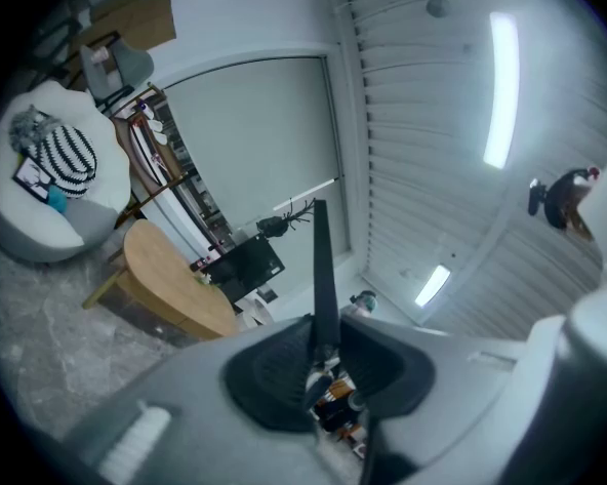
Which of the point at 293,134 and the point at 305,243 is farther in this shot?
the point at 305,243

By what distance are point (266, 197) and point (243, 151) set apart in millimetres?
606

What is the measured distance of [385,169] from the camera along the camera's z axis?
6.042 ft

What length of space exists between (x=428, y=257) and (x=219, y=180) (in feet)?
9.690

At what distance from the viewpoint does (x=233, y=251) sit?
1.482 meters

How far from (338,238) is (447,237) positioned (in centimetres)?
191.5

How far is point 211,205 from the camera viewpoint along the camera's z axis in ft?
5.838

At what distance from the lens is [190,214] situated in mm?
1589

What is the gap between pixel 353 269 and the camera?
357.2cm

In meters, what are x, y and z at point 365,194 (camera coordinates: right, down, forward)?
(1.019, -0.806, 2.357)

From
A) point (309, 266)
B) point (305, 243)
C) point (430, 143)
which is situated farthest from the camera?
point (309, 266)

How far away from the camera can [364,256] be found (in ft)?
11.274

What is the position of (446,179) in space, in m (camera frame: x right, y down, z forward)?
(1.495, -0.670, 1.161)

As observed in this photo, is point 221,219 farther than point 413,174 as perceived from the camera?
Yes

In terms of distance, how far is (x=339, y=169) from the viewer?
218.7cm

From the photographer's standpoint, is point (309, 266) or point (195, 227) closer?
point (195, 227)

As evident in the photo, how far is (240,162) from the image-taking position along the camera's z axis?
1.525 meters

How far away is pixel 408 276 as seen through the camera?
6.909ft

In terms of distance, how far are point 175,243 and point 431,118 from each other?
2.875 metres

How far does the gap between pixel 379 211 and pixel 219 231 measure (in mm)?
2457

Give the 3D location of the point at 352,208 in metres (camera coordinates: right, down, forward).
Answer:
(0.857, -0.604, 2.598)

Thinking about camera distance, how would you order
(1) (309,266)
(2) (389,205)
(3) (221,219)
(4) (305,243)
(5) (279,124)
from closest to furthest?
(5) (279,124), (3) (221,219), (2) (389,205), (4) (305,243), (1) (309,266)

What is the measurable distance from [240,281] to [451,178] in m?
2.495
